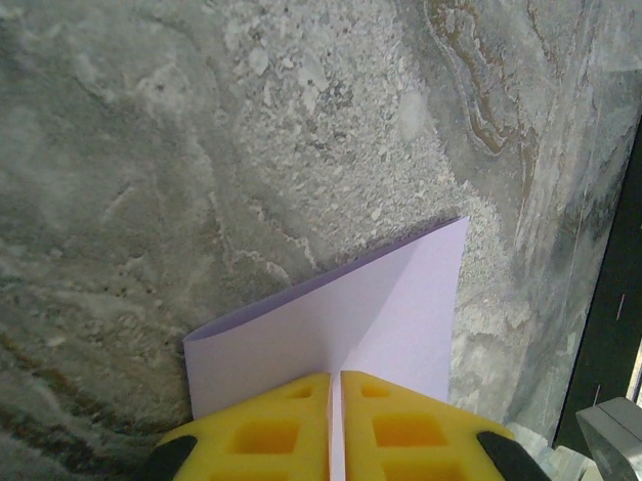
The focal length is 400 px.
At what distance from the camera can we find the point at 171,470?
0.055 metres

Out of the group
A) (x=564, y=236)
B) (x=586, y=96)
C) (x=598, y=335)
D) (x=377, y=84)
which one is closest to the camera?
(x=377, y=84)

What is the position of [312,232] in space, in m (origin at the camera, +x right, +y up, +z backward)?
(-0.002, 0.002, -0.084)

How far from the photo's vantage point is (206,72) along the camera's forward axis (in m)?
0.061

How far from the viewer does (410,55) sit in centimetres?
9.6

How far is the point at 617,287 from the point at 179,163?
395mm

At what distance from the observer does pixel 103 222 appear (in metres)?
0.055

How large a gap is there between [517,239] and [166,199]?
0.161 meters

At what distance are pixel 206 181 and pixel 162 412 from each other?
0.128ft

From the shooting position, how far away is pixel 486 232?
5.90 inches

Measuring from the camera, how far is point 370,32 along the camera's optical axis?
0.084 meters

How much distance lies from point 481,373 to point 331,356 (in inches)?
4.48

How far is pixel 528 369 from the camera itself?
0.237 metres

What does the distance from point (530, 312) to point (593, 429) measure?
60mm

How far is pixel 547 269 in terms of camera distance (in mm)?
224

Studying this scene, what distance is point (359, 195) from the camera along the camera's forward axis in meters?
0.092

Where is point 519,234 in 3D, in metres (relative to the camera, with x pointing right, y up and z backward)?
(0.089, 0.002, -0.177)

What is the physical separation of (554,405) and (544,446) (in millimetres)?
38

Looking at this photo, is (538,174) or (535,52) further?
(538,174)

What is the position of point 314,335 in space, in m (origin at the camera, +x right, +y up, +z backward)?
(-0.001, -0.021, -0.089)

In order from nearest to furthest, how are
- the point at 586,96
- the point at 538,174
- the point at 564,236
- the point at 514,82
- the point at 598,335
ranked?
the point at 514,82 < the point at 538,174 < the point at 586,96 < the point at 564,236 < the point at 598,335

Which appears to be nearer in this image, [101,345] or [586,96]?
[101,345]
